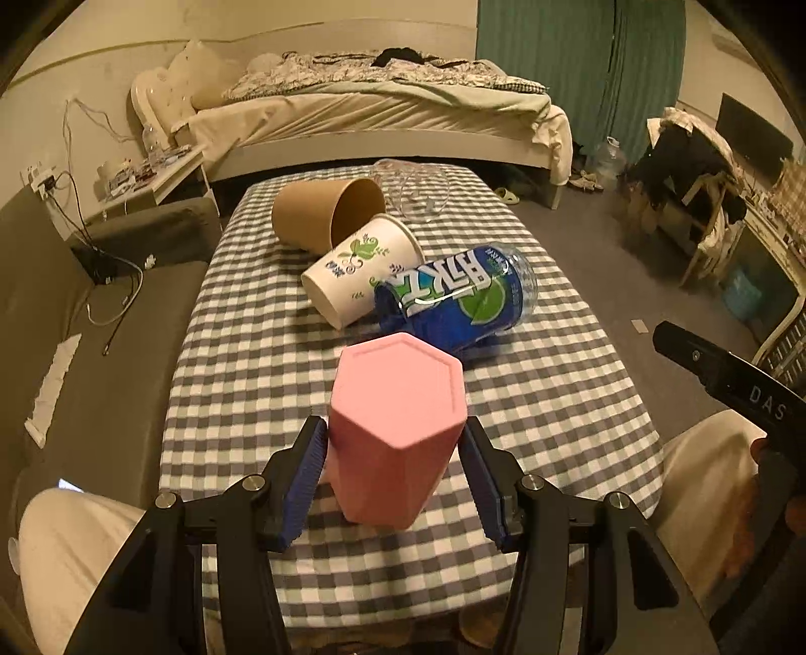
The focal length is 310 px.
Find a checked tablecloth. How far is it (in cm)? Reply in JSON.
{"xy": [553, 402], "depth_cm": 20.9}
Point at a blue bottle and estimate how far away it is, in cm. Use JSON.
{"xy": [454, 298], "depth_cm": 18.5}
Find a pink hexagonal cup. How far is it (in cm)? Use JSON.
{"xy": [395, 428], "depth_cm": 9.6}
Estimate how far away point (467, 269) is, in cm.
19.9
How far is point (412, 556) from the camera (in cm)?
14.7
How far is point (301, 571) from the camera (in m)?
0.138
